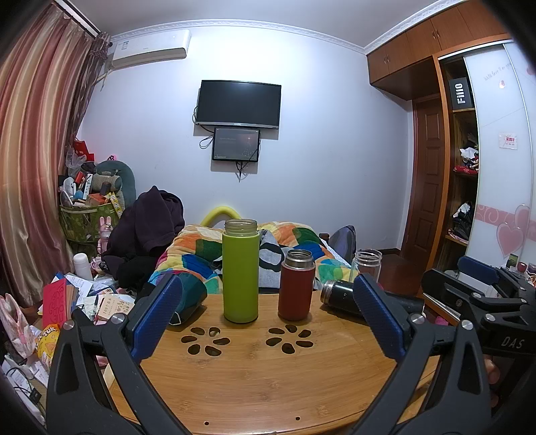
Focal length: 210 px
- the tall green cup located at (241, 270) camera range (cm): 32
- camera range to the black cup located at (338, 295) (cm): 36
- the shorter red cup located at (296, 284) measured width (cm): 6
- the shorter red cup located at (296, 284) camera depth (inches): 13
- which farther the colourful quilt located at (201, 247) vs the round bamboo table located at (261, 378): colourful quilt
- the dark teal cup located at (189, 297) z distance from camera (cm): 32
